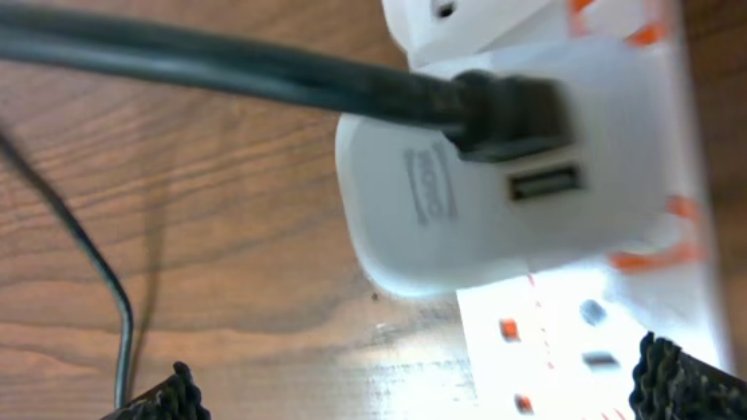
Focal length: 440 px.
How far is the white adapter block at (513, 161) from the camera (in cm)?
8.9
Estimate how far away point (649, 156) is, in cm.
8.0
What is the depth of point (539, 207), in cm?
8.4
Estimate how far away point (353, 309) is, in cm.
16.9
